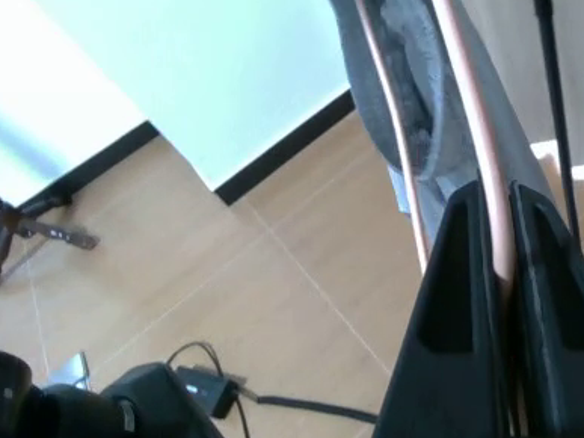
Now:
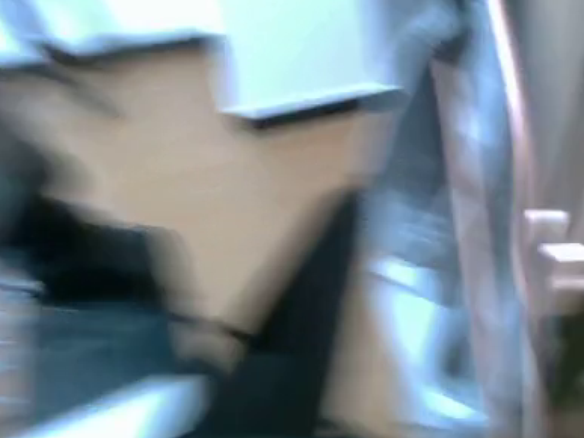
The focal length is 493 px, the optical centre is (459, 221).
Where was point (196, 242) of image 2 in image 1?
[234, 326]
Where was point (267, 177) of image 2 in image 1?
[271, 234]
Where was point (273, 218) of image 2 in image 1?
[294, 271]
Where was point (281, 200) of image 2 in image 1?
[293, 250]
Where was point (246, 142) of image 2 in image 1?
[236, 210]
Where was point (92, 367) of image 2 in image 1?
out of view
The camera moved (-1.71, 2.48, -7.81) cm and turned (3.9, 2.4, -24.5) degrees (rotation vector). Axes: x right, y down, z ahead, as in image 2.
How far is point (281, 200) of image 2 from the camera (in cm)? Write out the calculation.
In image 1: (293, 250)
Lens distortion: small
Corrected for the turn = (293, 250) rotated by (-3.9, -2.4, 24.5) degrees = (266, 206)
Parallax in x = 266 − 281 = -15 px
Pixels from centre = 266 − 459 = -193 px
Depth = (focal length × move right − pixels from centre × move ahead) / parallax = (493 × (-1.71) − (-193) × (-7.81)) / (-15) = (-843.03 − 1507.33) / (-15) = -2350.36 / (-15) = 156.7 cm
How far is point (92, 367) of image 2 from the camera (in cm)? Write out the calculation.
In image 1: out of view, so can't triangulate
Estimated depth ≈ 42.9 cm
